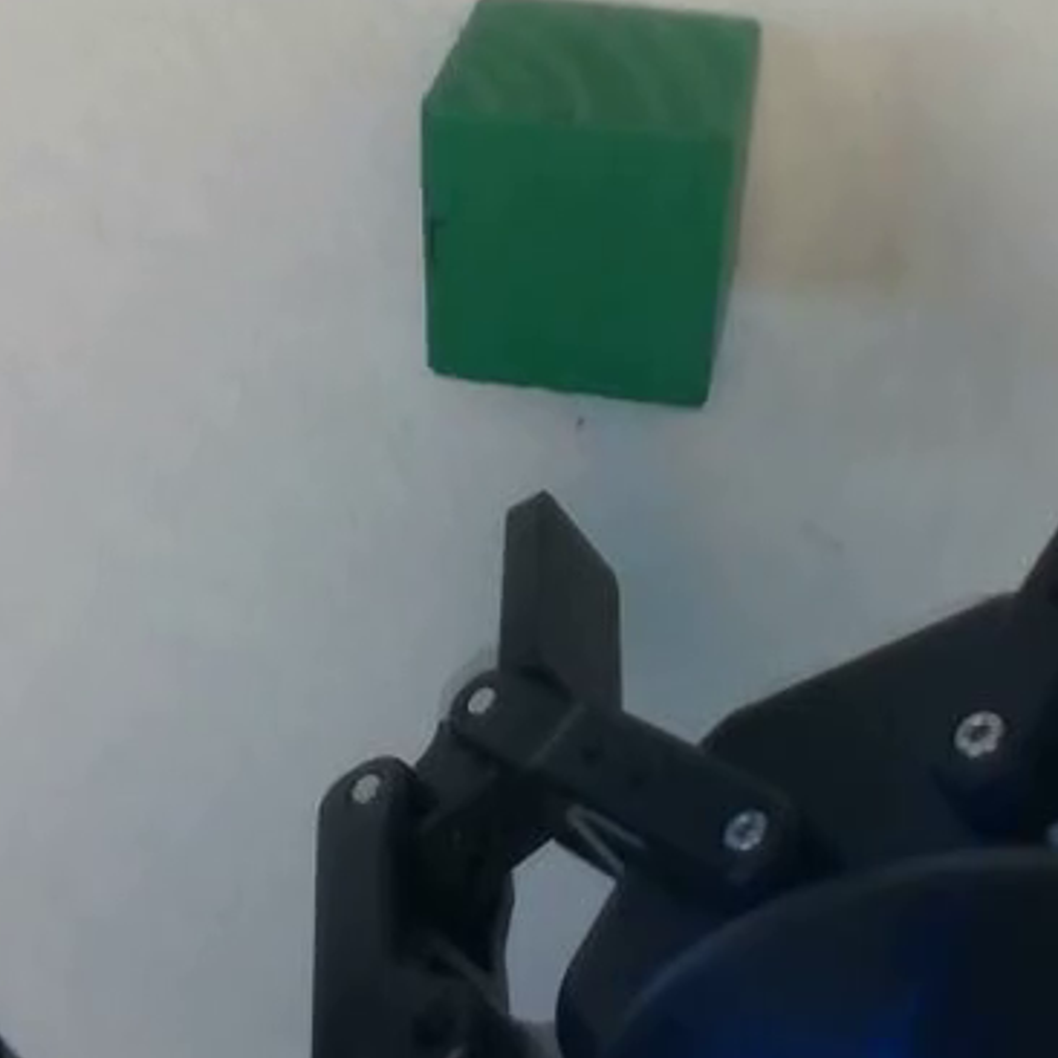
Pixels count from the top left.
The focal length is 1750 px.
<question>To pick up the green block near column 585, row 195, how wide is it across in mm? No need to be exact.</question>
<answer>50 millimeters</answer>
